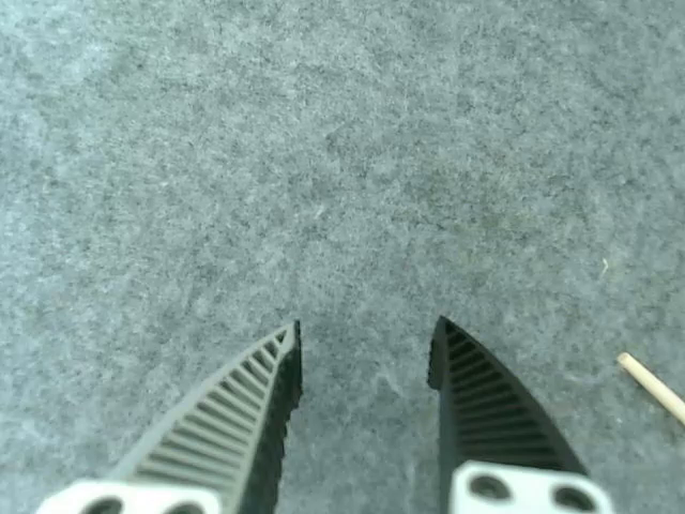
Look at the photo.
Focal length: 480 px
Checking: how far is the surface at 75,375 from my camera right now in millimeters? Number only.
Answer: 134
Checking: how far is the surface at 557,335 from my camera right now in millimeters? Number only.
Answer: 165
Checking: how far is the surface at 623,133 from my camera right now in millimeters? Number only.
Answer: 183
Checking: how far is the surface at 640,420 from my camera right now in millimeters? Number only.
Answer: 168
